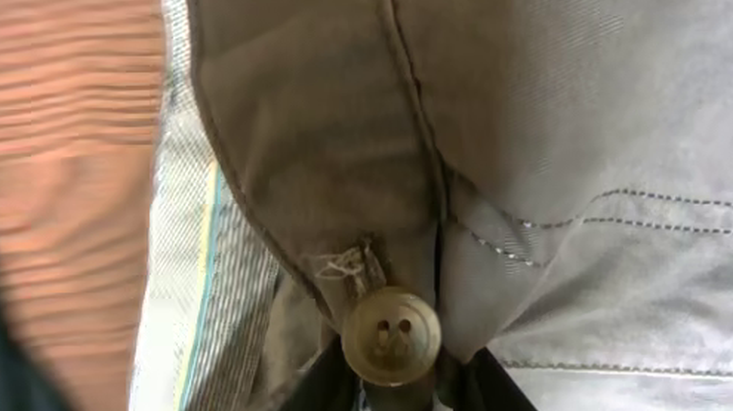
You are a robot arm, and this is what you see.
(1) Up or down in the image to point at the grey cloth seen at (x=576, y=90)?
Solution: up
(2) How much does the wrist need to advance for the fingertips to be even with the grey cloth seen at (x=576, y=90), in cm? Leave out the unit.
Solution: 6.6
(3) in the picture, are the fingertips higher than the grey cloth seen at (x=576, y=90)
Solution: no
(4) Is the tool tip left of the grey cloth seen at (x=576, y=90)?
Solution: yes
